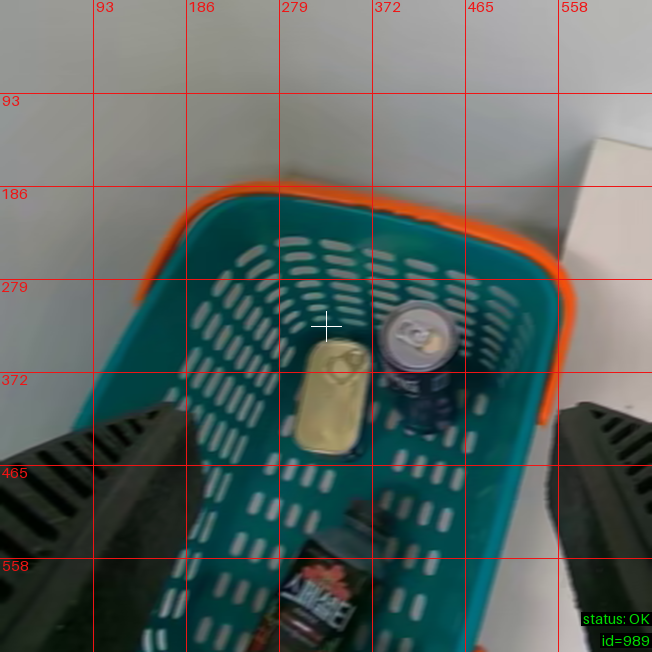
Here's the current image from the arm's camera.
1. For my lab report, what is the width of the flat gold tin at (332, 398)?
Probably around 2.3 inches.
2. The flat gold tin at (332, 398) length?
My estimate is 4.1 inches.
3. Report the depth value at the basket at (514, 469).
Close to 13.0 inches.
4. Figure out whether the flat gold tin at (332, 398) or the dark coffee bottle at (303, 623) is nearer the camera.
The nearer one is the dark coffee bottle.
